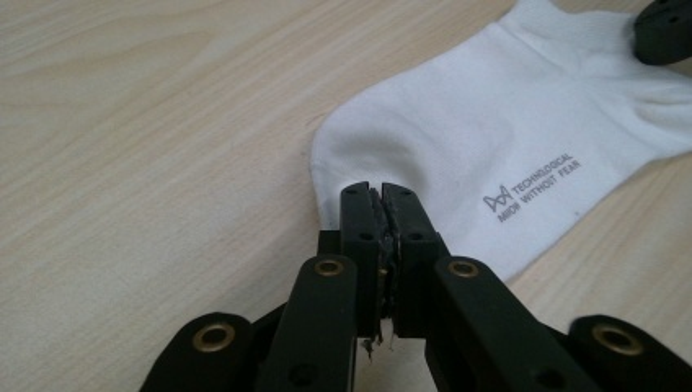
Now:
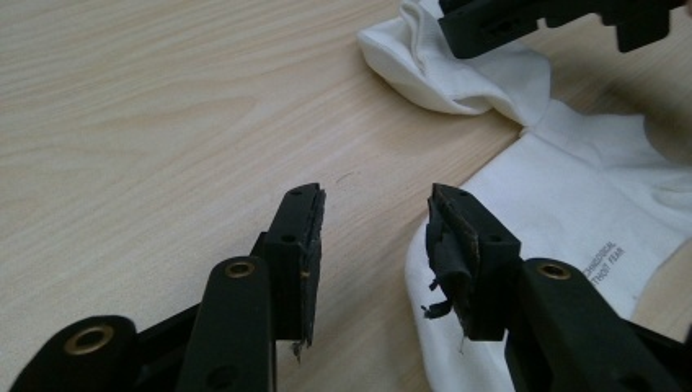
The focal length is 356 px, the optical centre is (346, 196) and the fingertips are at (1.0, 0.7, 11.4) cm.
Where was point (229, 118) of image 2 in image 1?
[179, 58]
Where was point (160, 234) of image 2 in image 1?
[104, 195]
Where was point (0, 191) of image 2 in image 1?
out of view
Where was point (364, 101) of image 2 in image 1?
[340, 28]
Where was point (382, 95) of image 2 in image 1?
[362, 20]
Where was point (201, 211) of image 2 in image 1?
[150, 167]
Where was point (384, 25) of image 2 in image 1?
out of view
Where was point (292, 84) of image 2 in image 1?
[254, 13]
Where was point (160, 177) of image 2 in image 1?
[101, 131]
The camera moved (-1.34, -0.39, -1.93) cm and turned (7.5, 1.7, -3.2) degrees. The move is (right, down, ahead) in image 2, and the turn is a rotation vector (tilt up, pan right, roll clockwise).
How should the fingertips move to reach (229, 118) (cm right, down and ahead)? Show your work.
In image 1: (179, 58)
Lens distortion: small
With the camera's turn undone = (179, 58) rotated by (-7.5, -1.7, 3.2) degrees = (180, 99)
Shift in x = 180 - 229 = -49 px
Pixels from centre = 180 - 346 = -166 px
Depth = (focal length * move right - pixels from centre * move ahead) / shift = (356 * (-1.34) - (-166) * (-1.93)) / (-49) = (-477.04 - 320.38) / (-49) = -797.42 / (-49) = 16.3 cm
Right of the camera = (x - centre x) * depth / focal length = (229 - 346) * 16.3 / 356 = -5.4 cm
Down from the camera = (y - centre y) * depth / focal length = (118 - 196) * 16.3 / 356 = -3.6 cm
Offset = (right, down, depth) - fingertips = (-5.4, -3.6, 16.3) - (1.0, 0.7, 11.4) = (-6.4, -4.3, 4.9) cm
Between the fingers? no
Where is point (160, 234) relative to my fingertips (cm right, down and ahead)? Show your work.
In image 1: (104, 195)
Lens distortion: small
With the camera's turn undone = (104, 195) rotated by (-7.5, -1.7, 3.2) degrees = (86, 228)
Shift in x = 86 - 160 = -74 px
Pixels from centre = 86 - 346 = -260 px
Depth = (focal length * move right - pixels from centre * move ahead) / shift = (356 * (-1.34) - (-260) * (-1.93)) / (-74) = (-477.04 - 501.8) / (-74) = -978.84 / (-74) = 13.2 cm
Right of the camera = (x - centre x) * depth / focal length = (160 - 346) * 13.2 / 356 = -6.9 cm
Down from the camera = (y - centre y) * depth / focal length = (234 - 196) * 13.2 / 356 = 1.4 cm
Offset = (right, down, depth) - fingertips = (-6.9, 1.4, 13.2) - (1.0, 0.7, 11.4) = (-7.9, 0.7, 1.8) cm
Between the fingers? no
